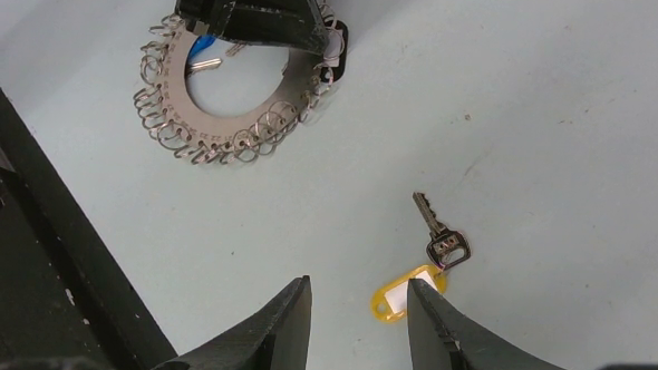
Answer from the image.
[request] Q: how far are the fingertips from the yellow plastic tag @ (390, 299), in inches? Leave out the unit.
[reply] 4.7
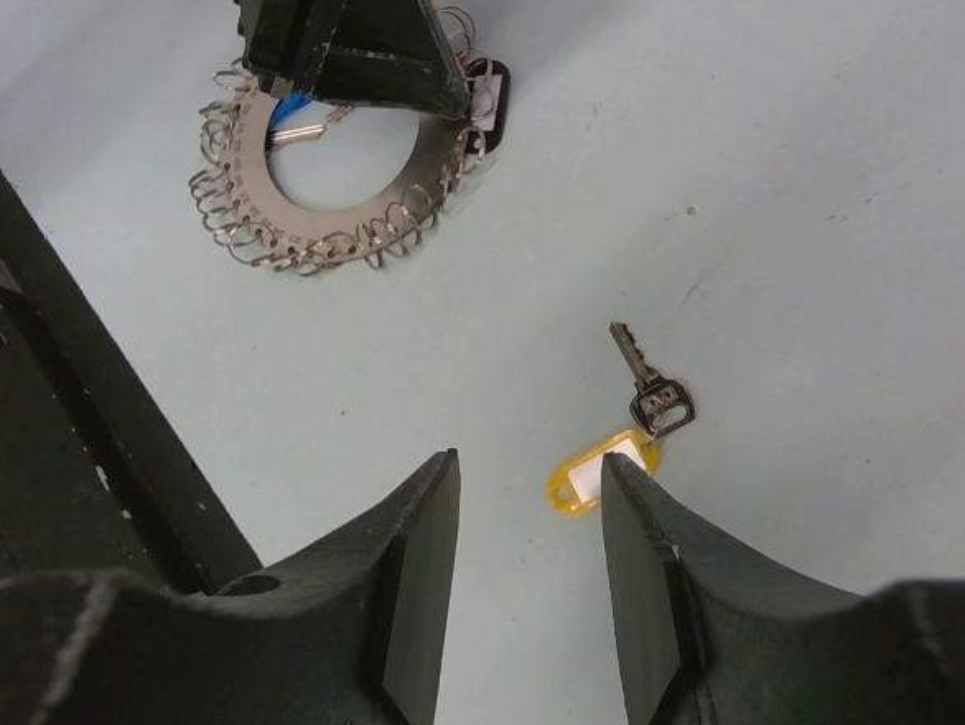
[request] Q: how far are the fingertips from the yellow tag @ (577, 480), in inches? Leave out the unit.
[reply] 4.7
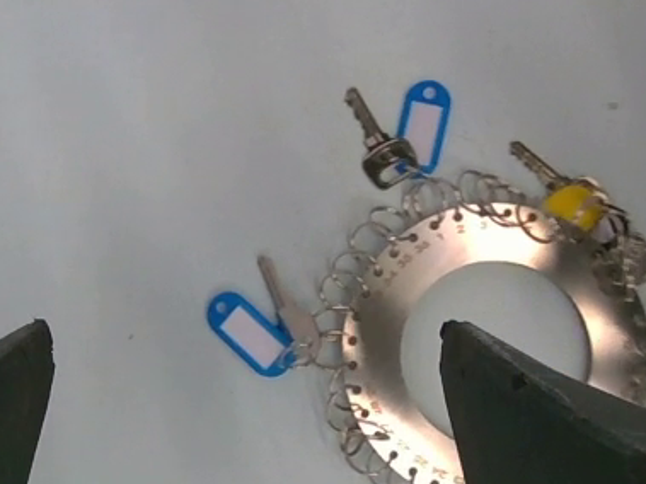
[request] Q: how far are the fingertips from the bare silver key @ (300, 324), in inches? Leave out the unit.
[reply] 6.7
